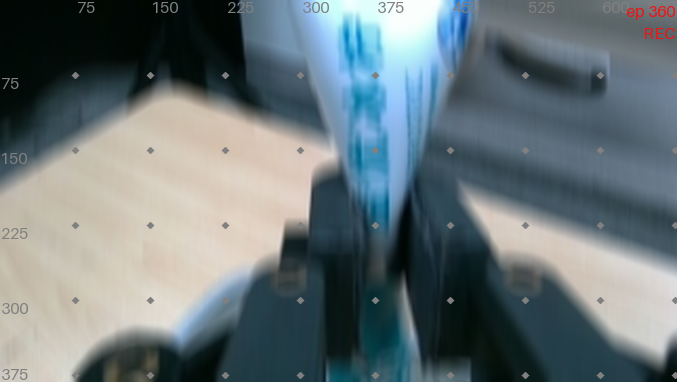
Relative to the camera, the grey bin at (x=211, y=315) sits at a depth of 17.9 cm.
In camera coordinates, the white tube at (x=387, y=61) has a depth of 8.0 cm.
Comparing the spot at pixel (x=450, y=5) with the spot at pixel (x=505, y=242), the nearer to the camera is the spot at pixel (x=450, y=5).
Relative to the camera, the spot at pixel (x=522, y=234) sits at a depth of 35.2 cm.
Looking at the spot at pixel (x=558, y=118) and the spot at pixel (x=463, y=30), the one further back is the spot at pixel (x=558, y=118).
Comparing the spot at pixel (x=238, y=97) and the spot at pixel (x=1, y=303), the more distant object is the spot at pixel (x=238, y=97).
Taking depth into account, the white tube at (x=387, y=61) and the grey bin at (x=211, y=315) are 13.6 cm apart.
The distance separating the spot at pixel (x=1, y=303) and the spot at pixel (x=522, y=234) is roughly 37.1 cm.
